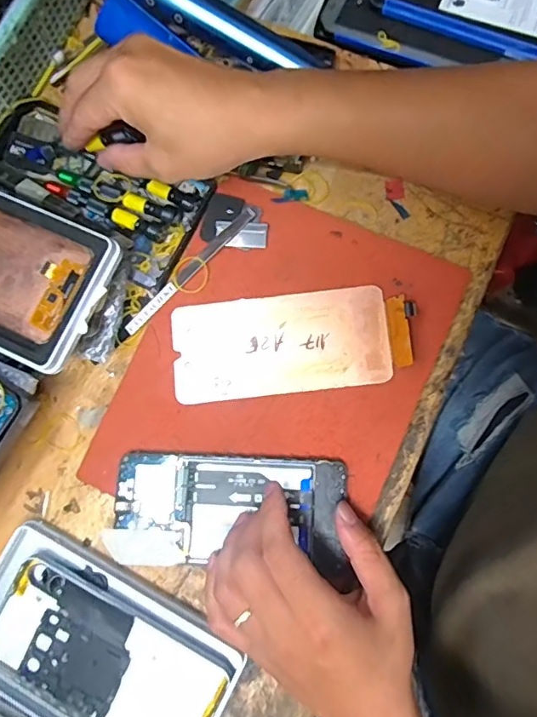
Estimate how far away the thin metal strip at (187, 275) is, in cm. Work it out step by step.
Edge pixels: (125, 331), (256, 207)
Real size across the view ≈ 13.7 cm
Size in pixels = √((256 - 125)² + (331 - 207)²) = 180 px
Focal length ≈ 510 px
Distance from the camera = focal length · real size / size in pixels = 510 · 13.7 / 180 = 38.8 cm
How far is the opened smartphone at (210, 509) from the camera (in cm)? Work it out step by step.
Edge pixels: (113, 523), (336, 533)
Real size across the view ≈ 15.4 cm
Size in pixels = √((336 - 113)² + (533 - 523)²) = 223 px
Distance from the camera = focal length · real size / size in pixels = 510 · 15.4 / 223 = 35.2 cm
